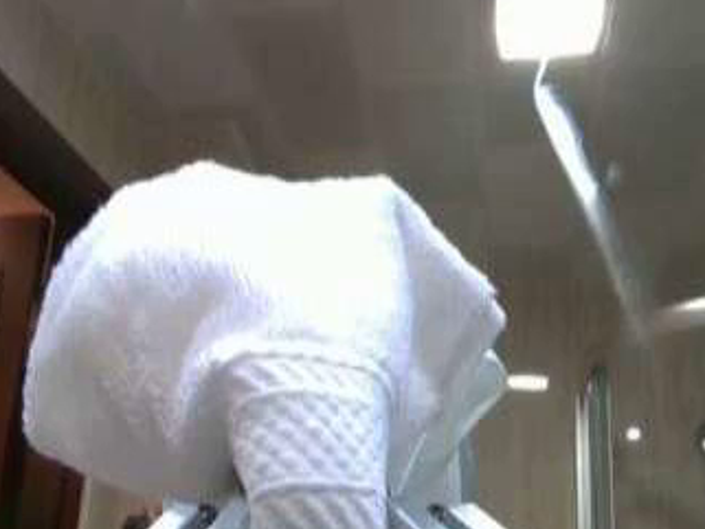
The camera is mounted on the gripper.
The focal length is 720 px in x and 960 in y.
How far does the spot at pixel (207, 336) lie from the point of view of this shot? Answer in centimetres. 17.6 cm
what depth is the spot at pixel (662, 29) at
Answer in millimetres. 1666 mm
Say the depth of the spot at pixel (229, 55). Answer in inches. 70.7 in
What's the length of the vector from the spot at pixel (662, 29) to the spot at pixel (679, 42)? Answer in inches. 2.5 in
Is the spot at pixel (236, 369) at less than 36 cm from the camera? yes
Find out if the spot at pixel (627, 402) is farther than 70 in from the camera yes
